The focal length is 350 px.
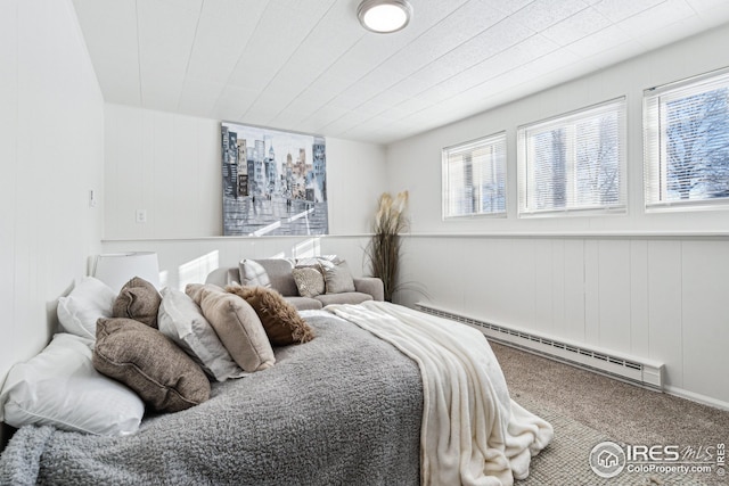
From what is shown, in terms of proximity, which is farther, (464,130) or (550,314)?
(464,130)

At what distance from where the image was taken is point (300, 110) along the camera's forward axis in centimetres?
348

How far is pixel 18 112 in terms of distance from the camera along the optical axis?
1056mm

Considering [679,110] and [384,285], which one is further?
[384,285]

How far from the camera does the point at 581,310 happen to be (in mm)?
2701

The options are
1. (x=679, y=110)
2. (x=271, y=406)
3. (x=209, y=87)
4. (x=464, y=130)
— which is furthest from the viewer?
(x=464, y=130)

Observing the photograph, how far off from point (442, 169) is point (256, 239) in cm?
230

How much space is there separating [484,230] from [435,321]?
2.05 meters

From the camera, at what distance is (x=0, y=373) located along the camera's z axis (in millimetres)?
884

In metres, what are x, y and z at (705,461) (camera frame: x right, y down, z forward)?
(1.54, 0.99, 1.57)

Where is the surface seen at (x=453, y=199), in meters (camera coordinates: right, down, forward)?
(1.05, -0.51, 4.05)

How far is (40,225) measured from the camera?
4.08 ft

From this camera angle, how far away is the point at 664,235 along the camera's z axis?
2217 mm

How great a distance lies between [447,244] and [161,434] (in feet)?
10.9

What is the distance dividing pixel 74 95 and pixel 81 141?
0.91 feet

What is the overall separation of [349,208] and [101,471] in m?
3.96

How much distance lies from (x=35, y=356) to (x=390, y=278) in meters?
3.60

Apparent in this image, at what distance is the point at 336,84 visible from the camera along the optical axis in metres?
2.88

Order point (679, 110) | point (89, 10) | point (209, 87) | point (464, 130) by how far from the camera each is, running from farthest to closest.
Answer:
point (464, 130) > point (209, 87) > point (679, 110) > point (89, 10)

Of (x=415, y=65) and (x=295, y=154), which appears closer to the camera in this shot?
(x=415, y=65)

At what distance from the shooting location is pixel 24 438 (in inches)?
31.0

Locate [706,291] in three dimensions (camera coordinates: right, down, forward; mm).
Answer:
(2063, 295, 2088)

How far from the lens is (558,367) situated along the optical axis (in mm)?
2658
